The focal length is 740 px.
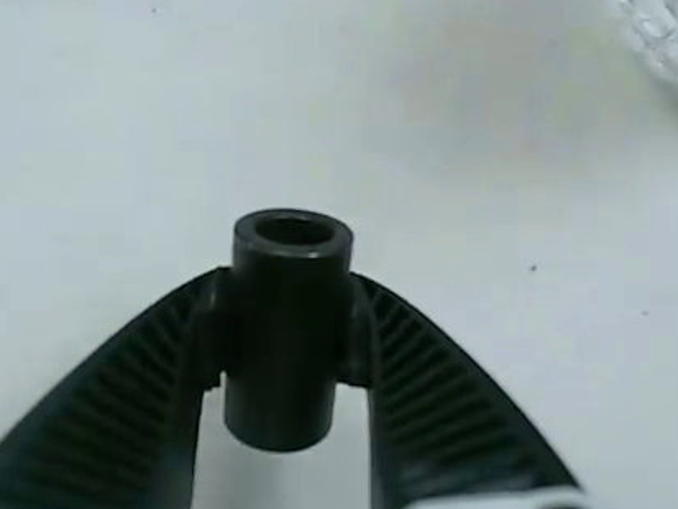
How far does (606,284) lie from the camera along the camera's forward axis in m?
0.216

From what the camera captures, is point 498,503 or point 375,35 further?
point 375,35

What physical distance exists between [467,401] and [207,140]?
0.130 meters

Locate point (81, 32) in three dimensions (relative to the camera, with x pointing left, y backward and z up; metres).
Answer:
(0.074, -0.209, 0.064)

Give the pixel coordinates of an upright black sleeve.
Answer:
(291, 388)

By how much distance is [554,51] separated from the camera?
0.756 ft

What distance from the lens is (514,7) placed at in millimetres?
232

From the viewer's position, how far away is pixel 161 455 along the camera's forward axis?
0.306 ft

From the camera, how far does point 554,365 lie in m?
0.207

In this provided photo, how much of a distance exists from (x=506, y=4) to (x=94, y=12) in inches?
4.98

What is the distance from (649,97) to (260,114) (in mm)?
122

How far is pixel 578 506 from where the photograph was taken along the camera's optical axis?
0.084m

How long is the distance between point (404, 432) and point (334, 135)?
0.430ft

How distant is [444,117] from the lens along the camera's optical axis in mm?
220

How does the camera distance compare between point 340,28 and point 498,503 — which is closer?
point 498,503

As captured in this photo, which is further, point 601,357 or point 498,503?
point 601,357

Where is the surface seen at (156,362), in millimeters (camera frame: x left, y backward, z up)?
(26, -107, -15)

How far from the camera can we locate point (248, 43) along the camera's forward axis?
0.709 feet
